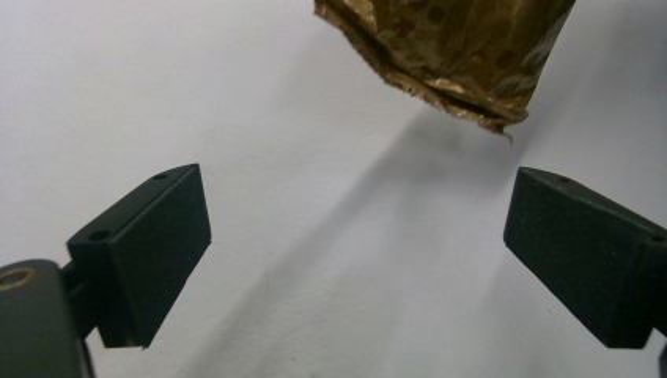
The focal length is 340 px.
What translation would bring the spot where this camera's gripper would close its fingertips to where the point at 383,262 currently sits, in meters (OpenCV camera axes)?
(0.010, 0.027, 0.023)

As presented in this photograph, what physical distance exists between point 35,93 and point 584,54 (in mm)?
326

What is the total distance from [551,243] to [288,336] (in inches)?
3.43

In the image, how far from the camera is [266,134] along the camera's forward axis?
0.565 ft

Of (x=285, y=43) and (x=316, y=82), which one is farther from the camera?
(x=285, y=43)

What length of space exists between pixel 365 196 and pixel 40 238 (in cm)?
13.7

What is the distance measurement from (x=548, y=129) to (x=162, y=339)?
0.197 meters

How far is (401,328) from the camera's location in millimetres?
120

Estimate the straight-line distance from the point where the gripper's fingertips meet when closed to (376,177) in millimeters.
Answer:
48

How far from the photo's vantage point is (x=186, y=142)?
170mm

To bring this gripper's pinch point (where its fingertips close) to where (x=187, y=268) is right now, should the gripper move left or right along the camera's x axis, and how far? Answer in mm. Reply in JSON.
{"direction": "left", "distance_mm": 48}

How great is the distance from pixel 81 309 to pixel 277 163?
0.348ft

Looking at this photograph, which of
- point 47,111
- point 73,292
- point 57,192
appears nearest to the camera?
point 73,292

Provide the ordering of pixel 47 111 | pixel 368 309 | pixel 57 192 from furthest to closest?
pixel 47 111
pixel 57 192
pixel 368 309

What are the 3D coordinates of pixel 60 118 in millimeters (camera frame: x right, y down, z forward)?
(-144, -37, 179)

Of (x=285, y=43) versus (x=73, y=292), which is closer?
(x=73, y=292)

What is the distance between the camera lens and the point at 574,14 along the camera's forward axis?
0.778 feet

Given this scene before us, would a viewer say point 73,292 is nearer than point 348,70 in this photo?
Yes

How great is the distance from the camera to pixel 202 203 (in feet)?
0.321

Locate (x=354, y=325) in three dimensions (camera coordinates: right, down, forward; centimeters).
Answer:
(0.7, 4.8, 12.1)

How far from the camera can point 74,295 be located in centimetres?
6.3

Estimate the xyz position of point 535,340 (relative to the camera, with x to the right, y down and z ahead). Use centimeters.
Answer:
(7.0, 5.3, 11.8)

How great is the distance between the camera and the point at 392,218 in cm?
14.6

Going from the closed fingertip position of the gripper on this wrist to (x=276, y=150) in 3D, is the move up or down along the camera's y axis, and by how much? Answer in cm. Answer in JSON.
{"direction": "up", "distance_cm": 2.1}

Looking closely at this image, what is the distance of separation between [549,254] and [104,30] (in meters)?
0.278

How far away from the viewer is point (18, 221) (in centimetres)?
14.4

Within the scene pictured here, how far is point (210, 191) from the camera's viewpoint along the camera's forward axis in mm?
153
